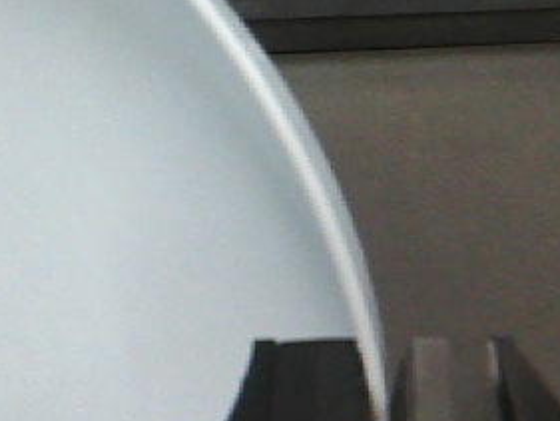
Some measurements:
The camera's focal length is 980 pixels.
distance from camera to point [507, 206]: 753 millimeters
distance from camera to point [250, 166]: 139 millimeters
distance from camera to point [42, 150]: 152 millimeters
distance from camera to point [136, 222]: 149 millimeters
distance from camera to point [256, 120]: 134 millimeters
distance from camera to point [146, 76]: 142 millimeters
